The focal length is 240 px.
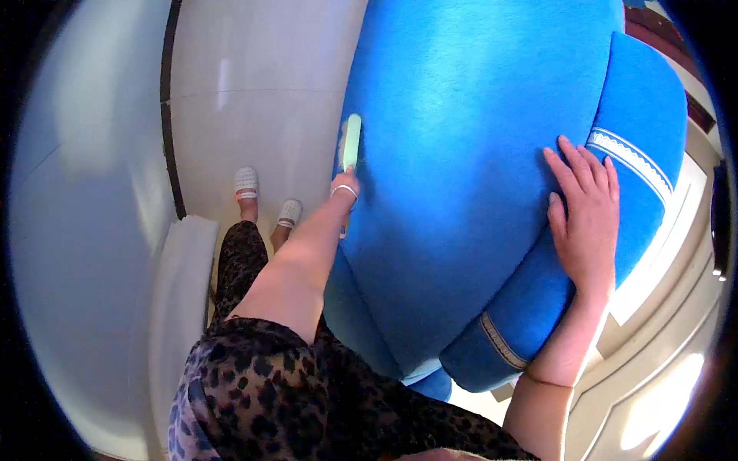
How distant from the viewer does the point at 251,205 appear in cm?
84.2

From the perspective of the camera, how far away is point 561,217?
186 mm

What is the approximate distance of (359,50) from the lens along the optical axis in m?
0.615

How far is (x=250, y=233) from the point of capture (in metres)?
0.683

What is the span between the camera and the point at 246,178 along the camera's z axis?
805 millimetres

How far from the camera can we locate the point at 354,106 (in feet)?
2.235

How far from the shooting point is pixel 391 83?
50.1 cm

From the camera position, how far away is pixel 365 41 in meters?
0.581

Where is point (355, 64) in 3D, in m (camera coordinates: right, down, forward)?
(-0.045, -0.494, 0.644)

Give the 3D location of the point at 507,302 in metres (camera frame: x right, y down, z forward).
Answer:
(0.209, 0.129, 0.298)

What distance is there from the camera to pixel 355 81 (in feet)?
2.160

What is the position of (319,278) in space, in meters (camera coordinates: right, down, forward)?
(-0.071, 0.086, 0.323)
